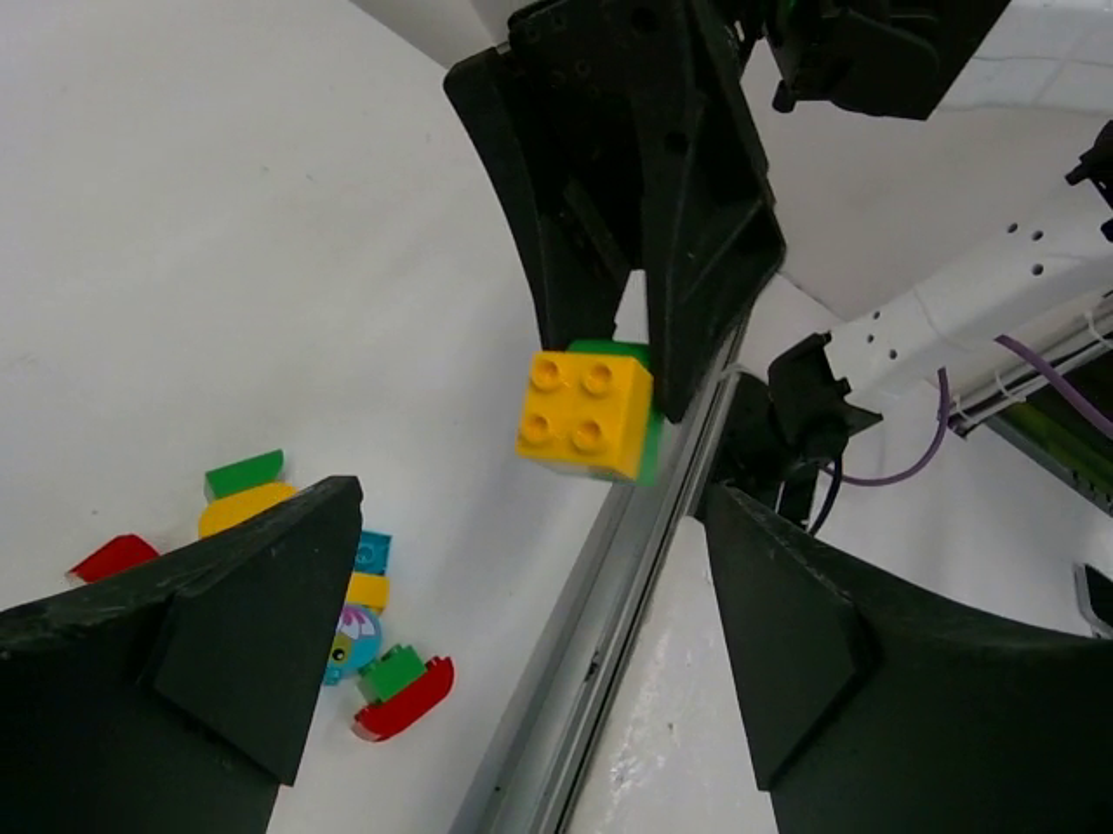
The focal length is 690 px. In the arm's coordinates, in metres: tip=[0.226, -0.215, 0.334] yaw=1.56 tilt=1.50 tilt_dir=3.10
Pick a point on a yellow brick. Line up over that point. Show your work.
Yellow brick: at (585, 409)
Going straight down, the gripper lands at: (325, 745)
Offset right in the image ≈ 0.022 m
Offset up in the image ≈ 0.040 m
Image right, in the arm's axes = (cos(yaw), sin(yaw)) = (cos(1.56), sin(1.56)) = (0.011, 1.000)
Image up, in the arm's axes = (-sin(yaw), cos(yaw)) = (-1.000, 0.011)
Move = offset right × image right + offset up × image up = 0.022 × (0.011, 1.000) + 0.040 × (-1.000, 0.011) = (-0.040, 0.022) m
Target = tip + move = (0.226, -0.215) + (-0.040, 0.022) = (0.186, -0.193) m
Length of the move = √((-0.040)² + 0.022²) = 0.046 m
Lined up before the move (within 0.02 m)? 0.046 ≥ 0.02, so no
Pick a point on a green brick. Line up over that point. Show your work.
Green brick: at (249, 473)
Going straight down, the gripper lands at: (325, 745)
Offset right in the image ≈ -0.079 m
Offset up in the image ≈ 0.143 m
Image right, in the arm's axes = (cos(yaw), sin(yaw)) = (cos(1.56), sin(1.56)) = (0.011, 1.000)
Image up, in the arm's axes = (-sin(yaw), cos(yaw)) = (-1.000, 0.011)
Move = offset right × image right + offset up × image up = -0.079 × (0.011, 1.000) + 0.143 × (-1.000, 0.011) = (-0.144, -0.077) m
Target = tip + move = (0.226, -0.215) + (-0.144, -0.077) = (0.082, -0.292) m
Length of the move = √((-0.144)² + (-0.077)²) = 0.163 m
Lined up before the move (within 0.02 m)? 0.163 ≥ 0.02, so no
